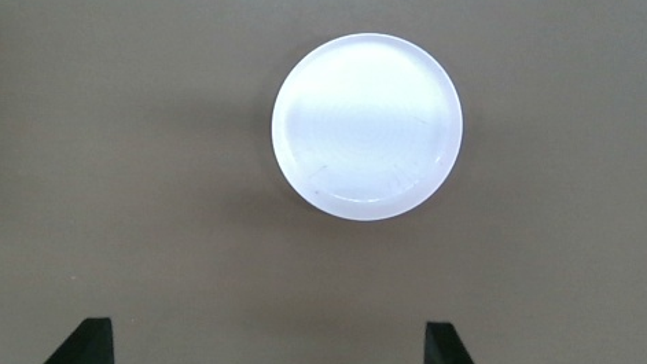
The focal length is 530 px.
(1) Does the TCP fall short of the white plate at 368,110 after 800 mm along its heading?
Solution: No.
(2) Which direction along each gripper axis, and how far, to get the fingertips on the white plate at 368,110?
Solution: Move 7.2 cm right, 4.7 cm up and 36.8 cm forward.
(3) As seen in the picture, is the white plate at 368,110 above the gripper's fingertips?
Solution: Yes.
